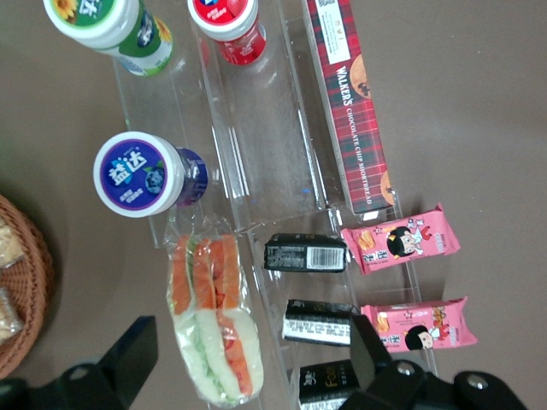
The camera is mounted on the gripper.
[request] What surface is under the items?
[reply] They are on a clear plastic tray or rack over a plain grey-brown surface.
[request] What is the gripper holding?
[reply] The gripper doesn't appear to be holding anything.
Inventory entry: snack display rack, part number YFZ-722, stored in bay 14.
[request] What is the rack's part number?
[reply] The rack's part number is YFZ-722.
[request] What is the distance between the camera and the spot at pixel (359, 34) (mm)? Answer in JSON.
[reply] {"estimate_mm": 417}
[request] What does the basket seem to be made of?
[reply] It seems to be made of woven wicker or a similar material.
